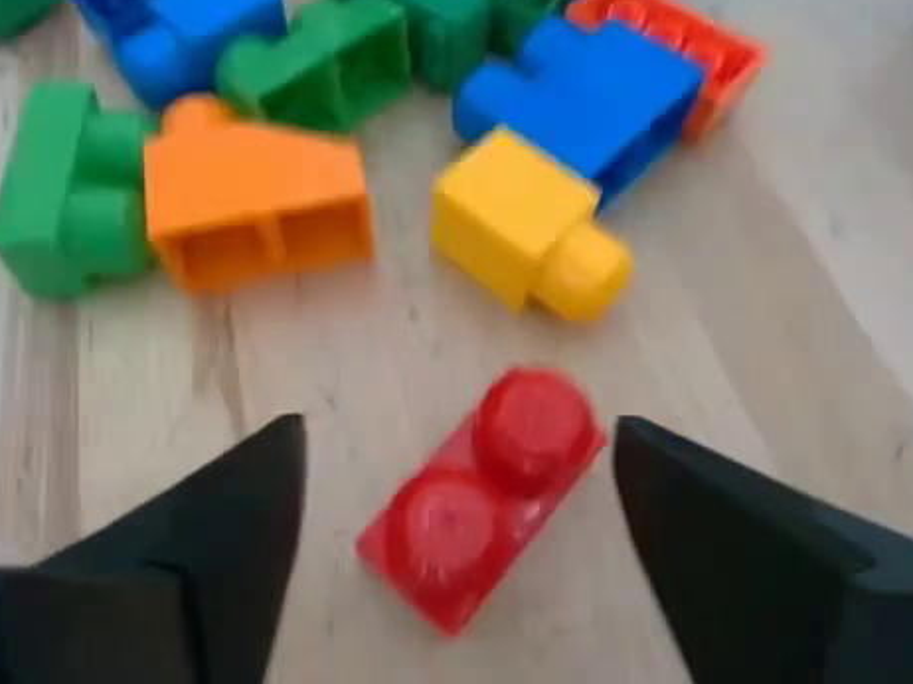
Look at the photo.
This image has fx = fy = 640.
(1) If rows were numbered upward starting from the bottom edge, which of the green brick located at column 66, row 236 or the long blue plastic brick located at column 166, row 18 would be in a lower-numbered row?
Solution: the green brick
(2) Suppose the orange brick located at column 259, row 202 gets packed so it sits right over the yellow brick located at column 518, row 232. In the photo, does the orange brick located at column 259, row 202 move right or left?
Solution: right
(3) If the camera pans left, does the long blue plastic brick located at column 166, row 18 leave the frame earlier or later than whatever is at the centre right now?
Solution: later
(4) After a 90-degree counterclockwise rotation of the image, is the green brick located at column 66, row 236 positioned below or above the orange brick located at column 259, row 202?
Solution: below
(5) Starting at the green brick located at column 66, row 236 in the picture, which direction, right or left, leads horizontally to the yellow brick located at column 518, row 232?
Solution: right
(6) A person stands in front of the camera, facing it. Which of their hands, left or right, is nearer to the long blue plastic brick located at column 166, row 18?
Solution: right
